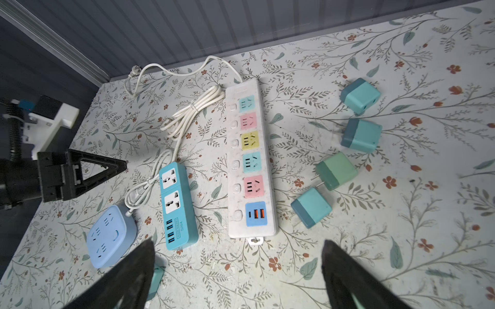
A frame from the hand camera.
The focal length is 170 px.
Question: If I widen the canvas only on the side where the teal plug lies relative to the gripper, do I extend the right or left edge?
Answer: Right.

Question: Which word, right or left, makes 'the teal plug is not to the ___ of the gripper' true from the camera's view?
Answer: Left.

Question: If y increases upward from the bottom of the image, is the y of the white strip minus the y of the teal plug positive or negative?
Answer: Positive.

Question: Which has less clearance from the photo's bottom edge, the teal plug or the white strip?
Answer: The teal plug.

